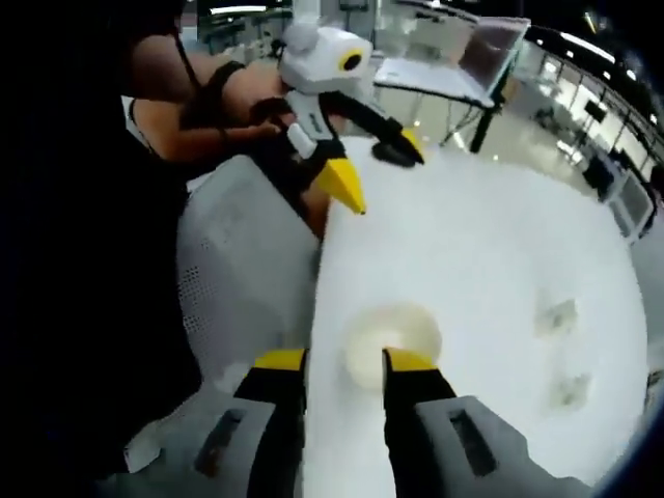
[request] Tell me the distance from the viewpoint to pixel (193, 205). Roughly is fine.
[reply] 15cm.
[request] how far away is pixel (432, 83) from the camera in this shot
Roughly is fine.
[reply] 35cm.
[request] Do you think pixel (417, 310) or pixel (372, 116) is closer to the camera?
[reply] Pixel (417, 310).
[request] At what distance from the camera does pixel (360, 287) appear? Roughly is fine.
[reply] 27cm.
